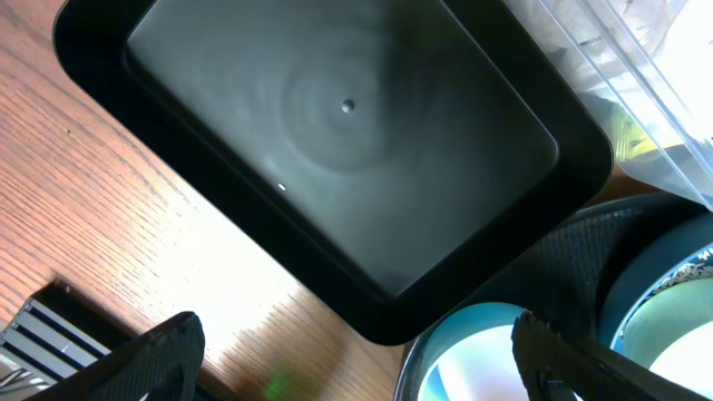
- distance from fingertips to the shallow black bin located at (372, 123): 16.4 centimetres
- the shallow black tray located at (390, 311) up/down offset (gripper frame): 11.6 centimetres down
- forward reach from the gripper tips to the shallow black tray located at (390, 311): 13.2 centimetres
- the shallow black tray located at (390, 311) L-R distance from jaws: 2.3 centimetres right
